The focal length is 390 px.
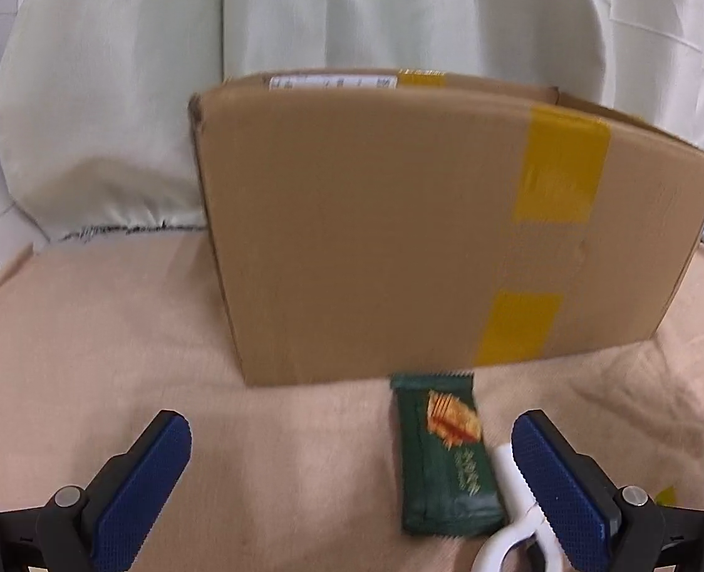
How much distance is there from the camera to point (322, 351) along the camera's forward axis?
0.682 feet

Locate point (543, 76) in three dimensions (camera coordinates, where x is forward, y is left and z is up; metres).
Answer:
(0.352, -0.217, 0.239)

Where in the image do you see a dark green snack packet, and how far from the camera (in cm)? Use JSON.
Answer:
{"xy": [444, 457], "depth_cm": 17.3}

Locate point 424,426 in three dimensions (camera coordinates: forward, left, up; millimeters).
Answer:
(188, -38, -72)

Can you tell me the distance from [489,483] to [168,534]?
0.16m

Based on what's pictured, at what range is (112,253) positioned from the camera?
1.192 feet

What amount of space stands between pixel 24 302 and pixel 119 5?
292 millimetres

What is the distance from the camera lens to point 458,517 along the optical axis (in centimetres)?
14.9

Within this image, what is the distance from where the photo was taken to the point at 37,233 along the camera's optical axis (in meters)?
0.37

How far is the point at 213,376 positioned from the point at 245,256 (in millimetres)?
98

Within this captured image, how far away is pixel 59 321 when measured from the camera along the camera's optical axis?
0.862 feet

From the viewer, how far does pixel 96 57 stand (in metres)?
0.24

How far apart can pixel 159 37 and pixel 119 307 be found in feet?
0.79

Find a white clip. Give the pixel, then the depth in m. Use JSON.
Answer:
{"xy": [513, 545], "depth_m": 0.133}

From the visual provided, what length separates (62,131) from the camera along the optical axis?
0.27 metres

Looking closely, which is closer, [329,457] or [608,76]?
[329,457]

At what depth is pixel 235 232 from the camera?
164 mm

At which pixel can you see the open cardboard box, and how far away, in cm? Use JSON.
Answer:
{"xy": [406, 225], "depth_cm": 16.9}

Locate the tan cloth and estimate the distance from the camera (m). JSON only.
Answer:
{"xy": [62, 363], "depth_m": 0.224}

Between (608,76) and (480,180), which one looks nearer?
(480,180)

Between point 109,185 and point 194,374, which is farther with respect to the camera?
point 109,185
